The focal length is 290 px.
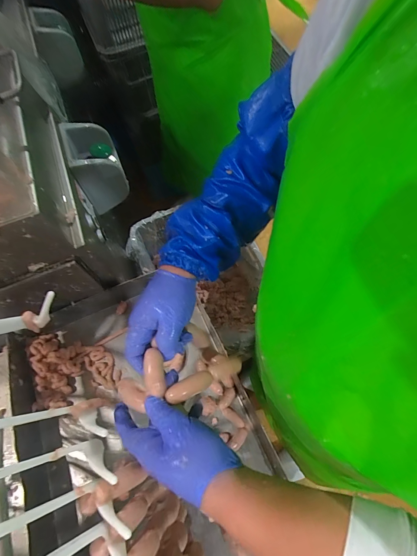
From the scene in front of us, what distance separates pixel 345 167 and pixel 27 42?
0.84m

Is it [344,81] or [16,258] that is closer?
[344,81]

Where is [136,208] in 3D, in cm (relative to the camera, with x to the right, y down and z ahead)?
(-45.4, -43.7, 184.0)

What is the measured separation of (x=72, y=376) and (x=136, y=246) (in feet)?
1.48

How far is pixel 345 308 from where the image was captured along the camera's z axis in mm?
205

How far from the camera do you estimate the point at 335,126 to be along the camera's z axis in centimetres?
18.7

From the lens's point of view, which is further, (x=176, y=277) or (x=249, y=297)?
(x=249, y=297)

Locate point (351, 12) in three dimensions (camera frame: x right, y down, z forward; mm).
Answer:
(91, -168, 185)

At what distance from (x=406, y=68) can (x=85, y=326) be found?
71.8 cm

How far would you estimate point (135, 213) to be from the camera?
1872mm

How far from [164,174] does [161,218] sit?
77.5cm

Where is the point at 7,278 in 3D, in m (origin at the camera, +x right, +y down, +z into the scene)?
(-0.352, 0.000, 0.512)

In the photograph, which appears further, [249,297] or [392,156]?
[249,297]

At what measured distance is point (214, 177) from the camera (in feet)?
1.23

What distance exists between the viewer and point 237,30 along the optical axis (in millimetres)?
639

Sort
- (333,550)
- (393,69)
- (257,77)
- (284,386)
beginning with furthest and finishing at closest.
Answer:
1. (257,77)
2. (284,386)
3. (333,550)
4. (393,69)

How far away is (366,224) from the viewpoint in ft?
0.60

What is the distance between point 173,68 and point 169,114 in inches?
7.00

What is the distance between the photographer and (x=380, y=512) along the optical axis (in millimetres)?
243

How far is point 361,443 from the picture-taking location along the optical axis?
22.9 centimetres

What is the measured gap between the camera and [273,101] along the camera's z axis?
301 mm

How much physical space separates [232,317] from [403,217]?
930 mm

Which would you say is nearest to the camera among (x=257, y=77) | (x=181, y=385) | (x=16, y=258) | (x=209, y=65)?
(x=181, y=385)
